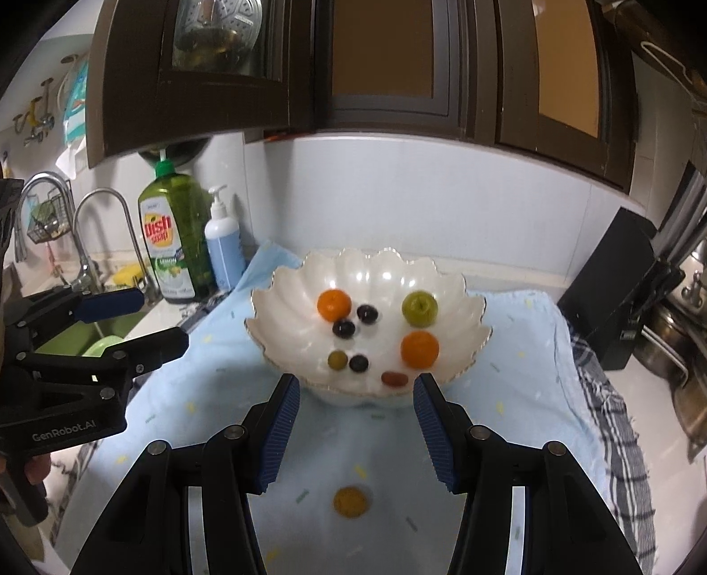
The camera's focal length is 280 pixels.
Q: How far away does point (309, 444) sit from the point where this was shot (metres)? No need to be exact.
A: 0.22 m
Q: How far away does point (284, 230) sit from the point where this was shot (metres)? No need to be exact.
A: 0.46 m
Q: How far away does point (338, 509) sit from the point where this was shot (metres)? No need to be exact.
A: 0.16 m
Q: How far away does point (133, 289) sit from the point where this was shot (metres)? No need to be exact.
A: 0.15 m
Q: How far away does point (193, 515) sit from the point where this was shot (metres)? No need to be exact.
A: 0.14 m
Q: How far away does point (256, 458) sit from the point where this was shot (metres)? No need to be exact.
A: 0.06 m
